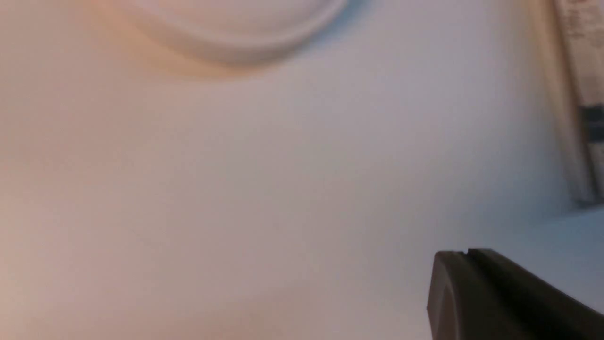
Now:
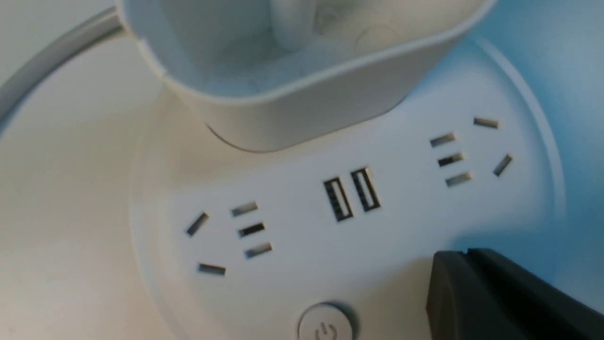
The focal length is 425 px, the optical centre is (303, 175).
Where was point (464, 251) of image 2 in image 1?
on the gripper
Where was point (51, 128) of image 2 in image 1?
out of view
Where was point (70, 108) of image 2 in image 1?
out of view
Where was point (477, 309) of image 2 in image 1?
on the gripper
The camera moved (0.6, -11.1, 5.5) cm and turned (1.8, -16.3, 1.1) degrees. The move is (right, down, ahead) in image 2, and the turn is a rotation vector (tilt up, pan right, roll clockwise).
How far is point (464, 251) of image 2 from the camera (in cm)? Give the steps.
Same point in image 1: it moves with the camera, so can't triangulate
Depth ≈ 13.4 cm
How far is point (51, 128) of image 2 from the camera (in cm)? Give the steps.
Same point in image 1: out of view, so can't triangulate
Depth ≈ 15.0 cm
